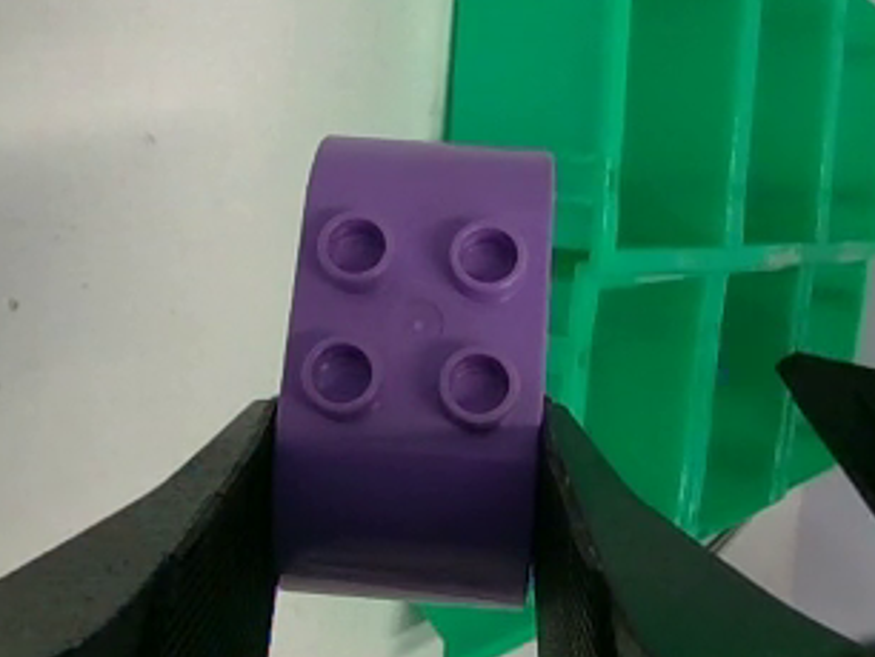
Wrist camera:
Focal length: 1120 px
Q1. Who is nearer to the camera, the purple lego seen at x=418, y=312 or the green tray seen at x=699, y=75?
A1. Should be the purple lego.

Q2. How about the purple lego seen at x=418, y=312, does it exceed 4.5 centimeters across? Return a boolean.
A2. False

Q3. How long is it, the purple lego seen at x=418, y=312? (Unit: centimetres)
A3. Estimated 5.5 centimeters.

